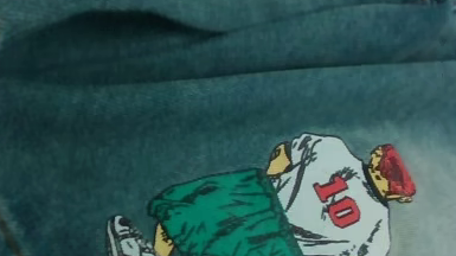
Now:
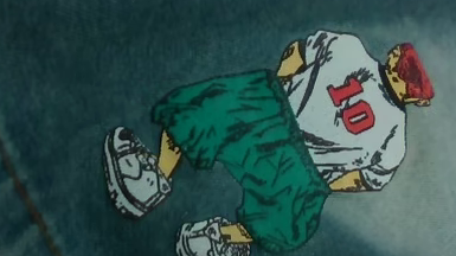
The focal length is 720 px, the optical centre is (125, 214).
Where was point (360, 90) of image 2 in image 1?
[345, 187]
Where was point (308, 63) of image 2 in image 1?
[294, 163]
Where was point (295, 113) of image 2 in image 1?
[284, 208]
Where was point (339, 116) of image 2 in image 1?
[325, 211]
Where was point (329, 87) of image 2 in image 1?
[315, 184]
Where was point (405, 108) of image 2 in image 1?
[388, 204]
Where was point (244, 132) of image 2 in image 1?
[236, 225]
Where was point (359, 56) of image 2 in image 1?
[343, 156]
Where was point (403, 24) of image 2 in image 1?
[384, 127]
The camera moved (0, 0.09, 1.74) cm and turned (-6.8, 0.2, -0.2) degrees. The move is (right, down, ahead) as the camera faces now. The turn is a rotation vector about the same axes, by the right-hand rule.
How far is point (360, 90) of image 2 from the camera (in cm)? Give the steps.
Same point in image 1: (345, 187)
Lens distortion: small
With the camera's turn undone = (345, 187) rotated by (6.8, -0.2, 0.2) degrees = (345, 101)
Parallax in x = 345 - 360 = -15 px
Pixels from centre = 345 - 125 = 220 px
Depth = (focal length × move right - pixels from centre × move ahead) / parallax = (720 × 0 - 220 × 1.74) / (-15) = (0 - 382.8) / (-15) = -382.8 / (-15) = 25.5 cm
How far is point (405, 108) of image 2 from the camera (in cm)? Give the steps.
Same point in image 1: (388, 204)
Lens distortion: small
With the camera's turn undone = (388, 204) rotated by (6.8, -0.2, 0.2) degrees = (388, 119)
Parallax in x = 388 - 405 = -17 px
Pixels from centre = 388 - 125 = 263 px
Depth = (focal length × move right - pixels from centre × move ahead) / parallax = (720 × 0 - 263 × 1.74) / (-17) = (0 - 457.62) / (-17) = -457.62 / (-17) = 26.9 cm
